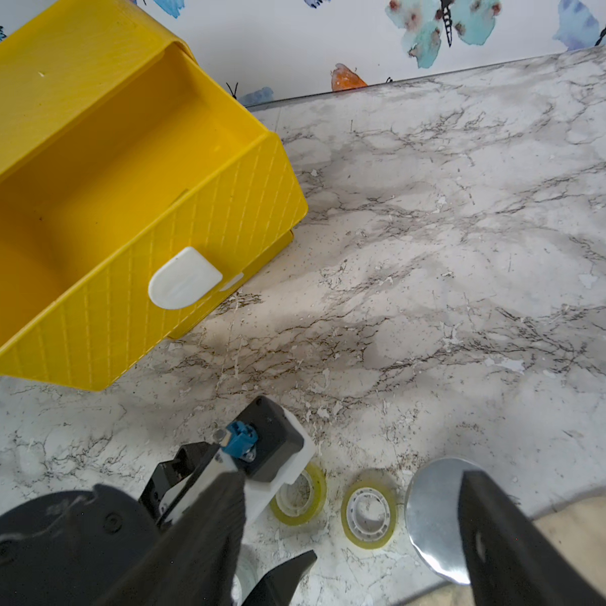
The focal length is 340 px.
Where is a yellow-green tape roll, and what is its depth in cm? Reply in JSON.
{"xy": [300, 497], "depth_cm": 30.3}
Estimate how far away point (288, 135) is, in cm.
51.3
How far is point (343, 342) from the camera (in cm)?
35.6
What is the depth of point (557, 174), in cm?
37.6
